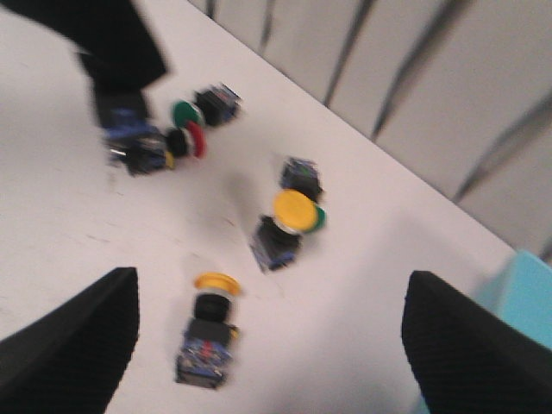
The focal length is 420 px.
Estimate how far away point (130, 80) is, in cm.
24.0
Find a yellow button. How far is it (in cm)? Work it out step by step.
Location: (294, 207)
Edge pixels: (274, 199), (315, 220)
Apparent size = √((315 - 274)² + (220 - 199)²) = 46 px
Physical size ≈ 3.9 cm
Depth = focal length × physical size / apparent size = 420 × 3.9 / 46 = 35.6 cm
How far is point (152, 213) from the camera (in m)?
0.397
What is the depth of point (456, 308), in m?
0.092
